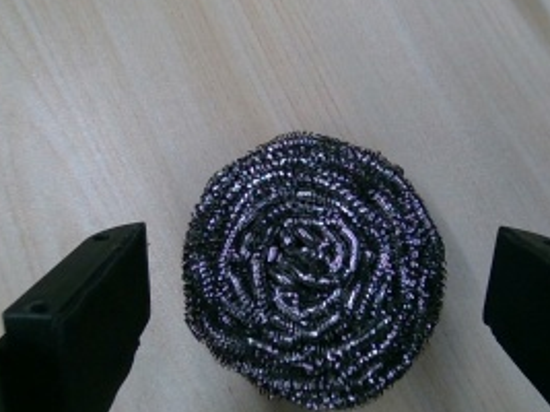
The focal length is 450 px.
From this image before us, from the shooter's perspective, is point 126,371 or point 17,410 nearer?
point 17,410

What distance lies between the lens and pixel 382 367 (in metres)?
0.089

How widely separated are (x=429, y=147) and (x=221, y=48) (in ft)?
0.225

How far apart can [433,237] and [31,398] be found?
7.8 centimetres

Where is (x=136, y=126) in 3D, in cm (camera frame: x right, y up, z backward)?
(-4.2, 2.4, -13.6)

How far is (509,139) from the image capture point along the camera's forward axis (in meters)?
0.128

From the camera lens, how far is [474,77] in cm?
13.0

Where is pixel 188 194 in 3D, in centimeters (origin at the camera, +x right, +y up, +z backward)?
(-2.6, 0.3, -13.3)

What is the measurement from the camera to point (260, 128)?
0.438ft

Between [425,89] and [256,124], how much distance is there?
50 mm

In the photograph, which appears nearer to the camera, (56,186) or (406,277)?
(406,277)

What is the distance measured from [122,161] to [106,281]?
0.068 meters

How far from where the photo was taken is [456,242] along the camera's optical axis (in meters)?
0.126

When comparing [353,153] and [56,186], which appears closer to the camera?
[353,153]

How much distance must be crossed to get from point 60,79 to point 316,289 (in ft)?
0.348

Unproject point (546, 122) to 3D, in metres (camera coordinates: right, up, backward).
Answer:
(0.077, 0.024, -0.127)

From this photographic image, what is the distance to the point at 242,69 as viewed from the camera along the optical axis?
0.445 ft

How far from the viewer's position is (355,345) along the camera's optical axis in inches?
3.48

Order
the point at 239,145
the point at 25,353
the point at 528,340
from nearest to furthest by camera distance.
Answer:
1. the point at 25,353
2. the point at 528,340
3. the point at 239,145

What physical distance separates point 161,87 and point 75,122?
0.029m

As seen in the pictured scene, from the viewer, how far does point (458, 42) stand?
0.132m

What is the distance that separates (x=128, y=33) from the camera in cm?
13.9

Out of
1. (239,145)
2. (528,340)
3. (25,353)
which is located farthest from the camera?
(239,145)
